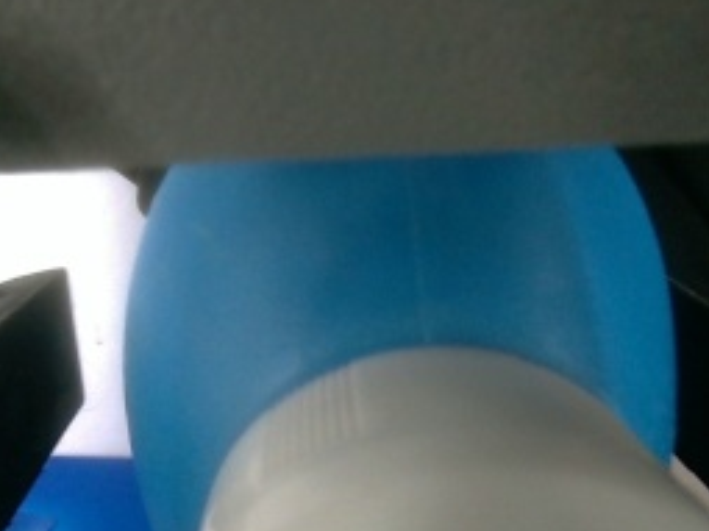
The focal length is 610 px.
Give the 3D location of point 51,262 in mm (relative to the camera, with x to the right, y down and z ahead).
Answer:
(-136, -1, 258)

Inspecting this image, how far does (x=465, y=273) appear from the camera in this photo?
0.070 metres

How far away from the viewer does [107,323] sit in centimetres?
26.8

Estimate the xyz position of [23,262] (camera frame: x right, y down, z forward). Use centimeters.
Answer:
(-14.9, -0.1, 25.7)

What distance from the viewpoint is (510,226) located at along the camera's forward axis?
7.1 centimetres

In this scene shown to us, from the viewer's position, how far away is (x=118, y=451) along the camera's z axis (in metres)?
0.288

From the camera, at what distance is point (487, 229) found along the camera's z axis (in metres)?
0.073

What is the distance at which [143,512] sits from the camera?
0.823ft

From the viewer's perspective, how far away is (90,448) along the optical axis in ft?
0.942

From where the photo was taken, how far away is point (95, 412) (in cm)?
28.1

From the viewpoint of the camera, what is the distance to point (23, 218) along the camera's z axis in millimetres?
251
